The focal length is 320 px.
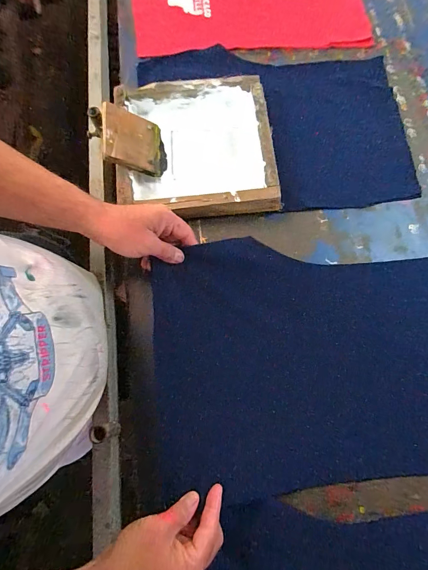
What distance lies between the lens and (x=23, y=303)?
33.2cm

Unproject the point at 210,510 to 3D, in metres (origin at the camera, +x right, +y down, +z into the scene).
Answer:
(-0.004, 0.264, 0.376)

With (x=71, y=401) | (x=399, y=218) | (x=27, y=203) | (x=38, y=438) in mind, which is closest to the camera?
(x=38, y=438)

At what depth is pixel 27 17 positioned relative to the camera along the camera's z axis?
70.39 inches

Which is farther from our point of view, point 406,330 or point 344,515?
point 406,330

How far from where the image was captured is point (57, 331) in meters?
0.356

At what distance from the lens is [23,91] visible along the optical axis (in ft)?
5.539

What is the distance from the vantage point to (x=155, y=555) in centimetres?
32.9

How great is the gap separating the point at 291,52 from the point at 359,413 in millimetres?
684

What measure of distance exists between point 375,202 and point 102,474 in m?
0.612

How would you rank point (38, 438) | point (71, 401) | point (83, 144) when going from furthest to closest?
point (83, 144), point (71, 401), point (38, 438)

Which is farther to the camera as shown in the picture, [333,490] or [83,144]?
[83,144]

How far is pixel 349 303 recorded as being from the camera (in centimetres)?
50.0

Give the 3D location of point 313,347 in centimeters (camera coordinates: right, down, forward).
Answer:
(15.8, 9.9, 50.7)

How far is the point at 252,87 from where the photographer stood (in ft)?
1.833

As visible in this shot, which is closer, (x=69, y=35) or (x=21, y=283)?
(x=21, y=283)

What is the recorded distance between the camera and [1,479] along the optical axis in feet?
0.924

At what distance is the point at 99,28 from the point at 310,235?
0.618 metres

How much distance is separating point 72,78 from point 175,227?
6.542 ft

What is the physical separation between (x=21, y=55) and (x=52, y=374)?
82.20 inches

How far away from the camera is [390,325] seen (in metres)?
0.487

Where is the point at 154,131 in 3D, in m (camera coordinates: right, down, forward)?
(-0.101, -0.263, 0.556)

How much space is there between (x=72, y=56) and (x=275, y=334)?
86.78 inches
